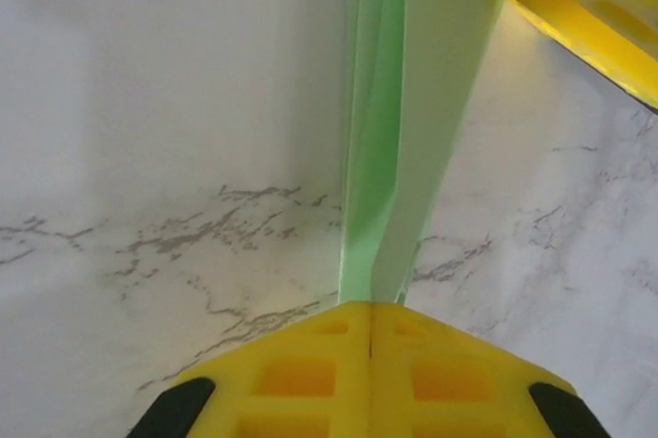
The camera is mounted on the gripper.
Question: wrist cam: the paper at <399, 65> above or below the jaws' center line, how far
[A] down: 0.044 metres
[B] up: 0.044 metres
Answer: [B] up: 0.044 metres

